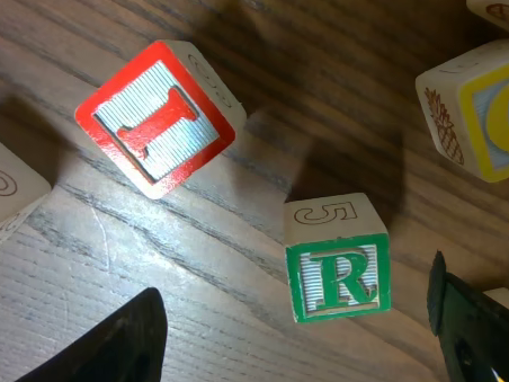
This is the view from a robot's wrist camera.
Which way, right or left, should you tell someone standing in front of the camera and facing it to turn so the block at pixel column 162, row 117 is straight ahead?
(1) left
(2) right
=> 2
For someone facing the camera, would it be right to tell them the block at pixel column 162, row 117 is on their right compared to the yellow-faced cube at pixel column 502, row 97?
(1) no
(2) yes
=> 2
